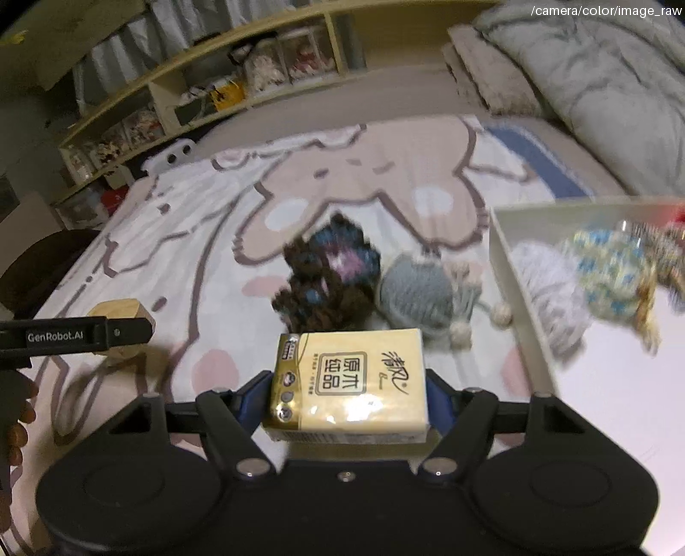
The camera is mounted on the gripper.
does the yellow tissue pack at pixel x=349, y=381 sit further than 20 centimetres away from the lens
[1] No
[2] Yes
[1]
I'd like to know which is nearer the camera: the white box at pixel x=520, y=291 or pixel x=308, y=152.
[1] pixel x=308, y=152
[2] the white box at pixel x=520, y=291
[2]
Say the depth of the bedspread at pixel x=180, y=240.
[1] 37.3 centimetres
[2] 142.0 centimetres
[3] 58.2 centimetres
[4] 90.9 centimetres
[1]
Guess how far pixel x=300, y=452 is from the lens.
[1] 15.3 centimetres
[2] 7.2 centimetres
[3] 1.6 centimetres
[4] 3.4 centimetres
[1]
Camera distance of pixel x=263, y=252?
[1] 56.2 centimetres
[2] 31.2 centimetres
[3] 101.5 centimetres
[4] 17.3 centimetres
[2]
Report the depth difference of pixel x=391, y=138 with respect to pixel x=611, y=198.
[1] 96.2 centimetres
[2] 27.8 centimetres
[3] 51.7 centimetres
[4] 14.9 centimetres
[4]
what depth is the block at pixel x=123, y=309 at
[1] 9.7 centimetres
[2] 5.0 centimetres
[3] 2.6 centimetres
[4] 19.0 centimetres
[4]
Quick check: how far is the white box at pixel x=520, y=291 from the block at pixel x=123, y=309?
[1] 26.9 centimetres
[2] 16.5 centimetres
[1]
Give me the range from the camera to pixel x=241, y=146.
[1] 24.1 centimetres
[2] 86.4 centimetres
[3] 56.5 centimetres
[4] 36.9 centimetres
[3]
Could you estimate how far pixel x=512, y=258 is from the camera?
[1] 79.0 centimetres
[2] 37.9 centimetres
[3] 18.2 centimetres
[3]
